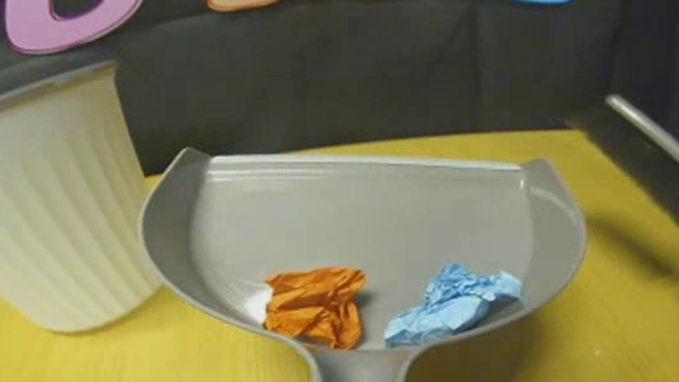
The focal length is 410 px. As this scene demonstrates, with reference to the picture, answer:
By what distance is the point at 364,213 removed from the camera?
0.202 m

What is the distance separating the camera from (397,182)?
0.211 metres

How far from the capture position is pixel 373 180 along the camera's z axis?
0.213m

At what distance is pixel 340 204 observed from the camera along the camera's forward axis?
0.205m

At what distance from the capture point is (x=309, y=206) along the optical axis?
0.676 ft

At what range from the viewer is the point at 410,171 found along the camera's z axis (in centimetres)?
21.4
